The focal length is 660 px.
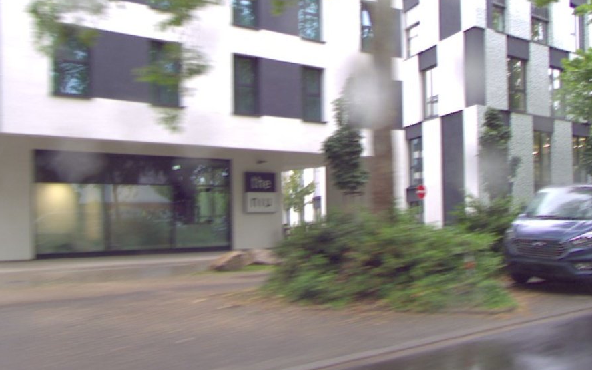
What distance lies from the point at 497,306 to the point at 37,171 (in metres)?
16.7

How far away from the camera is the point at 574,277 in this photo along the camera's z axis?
1216 centimetres

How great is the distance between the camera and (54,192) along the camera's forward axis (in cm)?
6776

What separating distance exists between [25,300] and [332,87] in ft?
57.5

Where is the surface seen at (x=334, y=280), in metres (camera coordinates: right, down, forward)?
(0.61, 1.48, 10.76)

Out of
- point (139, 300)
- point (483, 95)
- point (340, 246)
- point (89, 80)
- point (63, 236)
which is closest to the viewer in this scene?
point (139, 300)

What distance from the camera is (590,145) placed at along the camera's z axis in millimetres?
33027

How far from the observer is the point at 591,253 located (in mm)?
11839

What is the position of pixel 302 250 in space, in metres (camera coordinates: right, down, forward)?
(0.10, 1.05, 11.08)

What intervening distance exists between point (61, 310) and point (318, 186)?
135 feet

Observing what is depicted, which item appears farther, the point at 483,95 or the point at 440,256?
the point at 483,95

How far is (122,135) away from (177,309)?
38.6 ft

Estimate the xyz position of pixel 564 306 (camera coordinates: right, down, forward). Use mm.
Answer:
(4025, 1766, 10180)

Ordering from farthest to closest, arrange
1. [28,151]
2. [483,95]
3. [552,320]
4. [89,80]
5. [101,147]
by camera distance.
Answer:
[483,95], [101,147], [28,151], [89,80], [552,320]

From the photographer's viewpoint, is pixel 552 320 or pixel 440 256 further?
pixel 440 256

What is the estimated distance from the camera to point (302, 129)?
2516 cm

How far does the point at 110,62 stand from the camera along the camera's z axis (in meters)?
20.3

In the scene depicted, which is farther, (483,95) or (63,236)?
(63,236)

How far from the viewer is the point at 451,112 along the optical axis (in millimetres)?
34760

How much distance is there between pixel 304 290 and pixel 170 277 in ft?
16.7

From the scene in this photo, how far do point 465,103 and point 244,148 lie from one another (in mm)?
12490

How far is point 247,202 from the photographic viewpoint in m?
26.8

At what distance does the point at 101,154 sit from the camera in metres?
23.1
